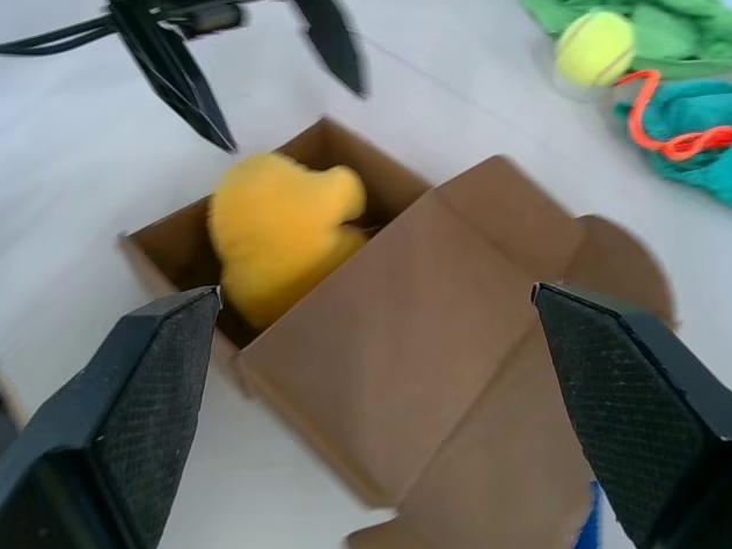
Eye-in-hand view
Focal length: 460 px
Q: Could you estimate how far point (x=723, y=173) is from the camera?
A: 13.7 in
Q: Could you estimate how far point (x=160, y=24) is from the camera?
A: 7.9 in
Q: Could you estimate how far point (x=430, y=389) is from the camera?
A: 8.2 in
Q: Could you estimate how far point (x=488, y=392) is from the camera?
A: 8.5 in
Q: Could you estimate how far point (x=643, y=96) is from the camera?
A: 15.3 in
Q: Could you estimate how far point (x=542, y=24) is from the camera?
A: 19.7 in
